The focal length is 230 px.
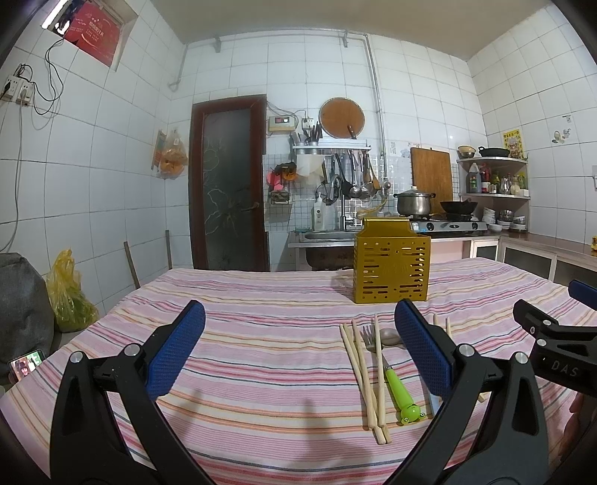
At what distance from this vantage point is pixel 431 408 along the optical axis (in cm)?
14.7

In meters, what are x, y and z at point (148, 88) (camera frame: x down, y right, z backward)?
(-1.163, -1.172, -1.229)

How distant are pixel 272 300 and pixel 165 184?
1.77m

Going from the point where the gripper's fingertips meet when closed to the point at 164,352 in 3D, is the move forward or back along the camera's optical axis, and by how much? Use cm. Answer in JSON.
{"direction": "back", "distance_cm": 6.5}

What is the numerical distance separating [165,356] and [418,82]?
2480 millimetres

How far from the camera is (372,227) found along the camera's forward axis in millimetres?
483

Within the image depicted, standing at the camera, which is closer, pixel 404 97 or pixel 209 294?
pixel 209 294

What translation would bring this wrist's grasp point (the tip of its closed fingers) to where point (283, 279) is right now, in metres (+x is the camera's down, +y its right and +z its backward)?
(0.070, -0.037, -0.438)

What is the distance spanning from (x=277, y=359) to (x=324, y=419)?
0.371 feet

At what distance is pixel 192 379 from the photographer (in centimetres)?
20.5

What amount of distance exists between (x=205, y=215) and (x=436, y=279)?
1719 millimetres

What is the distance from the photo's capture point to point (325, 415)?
0.17 meters

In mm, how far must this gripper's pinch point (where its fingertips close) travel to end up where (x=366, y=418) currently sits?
146

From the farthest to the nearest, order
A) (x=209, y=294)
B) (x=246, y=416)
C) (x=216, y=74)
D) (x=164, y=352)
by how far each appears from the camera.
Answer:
(x=216, y=74)
(x=209, y=294)
(x=246, y=416)
(x=164, y=352)

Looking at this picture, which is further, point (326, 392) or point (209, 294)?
point (209, 294)

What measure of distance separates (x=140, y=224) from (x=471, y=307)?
181.2 centimetres

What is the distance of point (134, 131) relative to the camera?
1.19 metres

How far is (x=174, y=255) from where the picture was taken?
1805 millimetres

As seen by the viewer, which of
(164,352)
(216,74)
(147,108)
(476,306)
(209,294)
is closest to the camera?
(164,352)

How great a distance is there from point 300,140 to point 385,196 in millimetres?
788

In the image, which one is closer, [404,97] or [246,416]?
[246,416]

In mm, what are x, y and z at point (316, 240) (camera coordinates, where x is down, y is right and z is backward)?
(18, 98, -1253)

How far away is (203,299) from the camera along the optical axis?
1.413ft

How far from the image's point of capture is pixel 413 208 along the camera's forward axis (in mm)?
1354

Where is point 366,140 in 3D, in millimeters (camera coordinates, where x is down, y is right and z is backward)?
(-775, 545, -1681)

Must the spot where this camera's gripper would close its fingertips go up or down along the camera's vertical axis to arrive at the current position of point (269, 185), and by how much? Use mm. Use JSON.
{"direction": "up", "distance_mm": 424}

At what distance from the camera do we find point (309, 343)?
29.6cm
